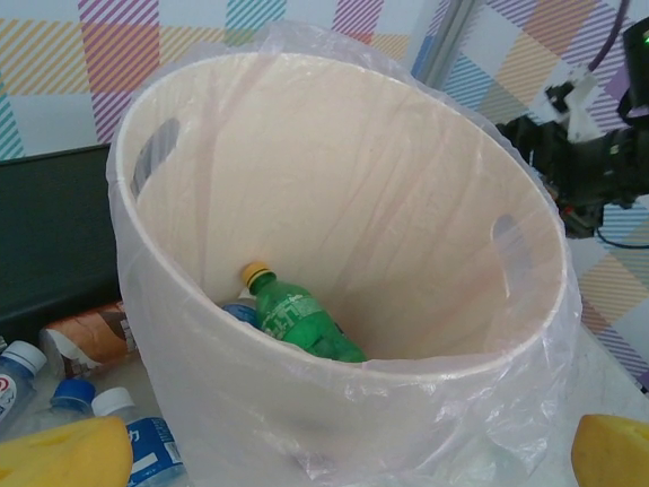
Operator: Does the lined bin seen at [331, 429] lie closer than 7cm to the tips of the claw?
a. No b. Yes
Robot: a
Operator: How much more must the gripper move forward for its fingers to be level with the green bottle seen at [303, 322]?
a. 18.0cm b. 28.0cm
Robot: b
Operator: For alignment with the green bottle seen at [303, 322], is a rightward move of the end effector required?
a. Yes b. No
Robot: b
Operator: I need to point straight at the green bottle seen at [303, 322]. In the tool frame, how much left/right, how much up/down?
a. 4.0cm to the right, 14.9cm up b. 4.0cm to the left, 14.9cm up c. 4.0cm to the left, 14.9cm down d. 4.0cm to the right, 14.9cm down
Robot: c
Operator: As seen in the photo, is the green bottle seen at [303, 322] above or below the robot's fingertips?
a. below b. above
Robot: b
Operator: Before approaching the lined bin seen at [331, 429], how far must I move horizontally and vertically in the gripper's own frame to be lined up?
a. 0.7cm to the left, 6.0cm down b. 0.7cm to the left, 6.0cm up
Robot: a
